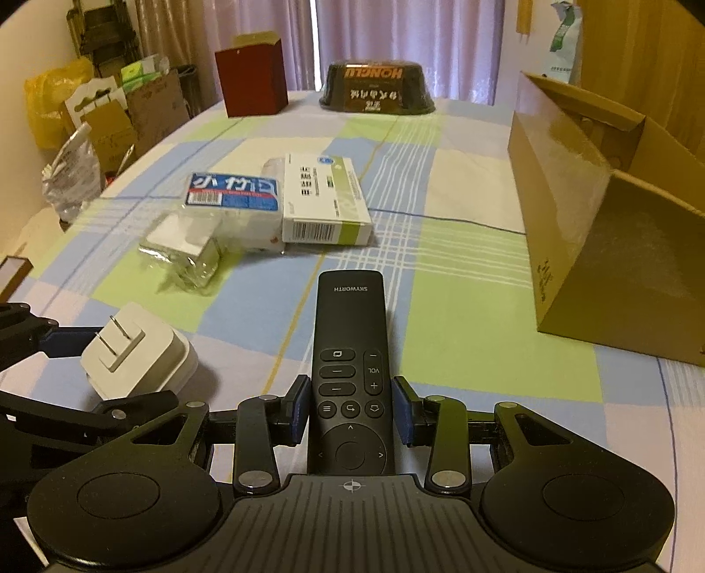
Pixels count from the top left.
closest to lens, the spot at column 355, row 185 or the spot at column 276, row 513	the spot at column 276, row 513
nearer the camera, the spot at column 440, row 199 or the spot at column 611, row 186	the spot at column 611, row 186
depth to the spot at column 627, row 235	130 millimeters
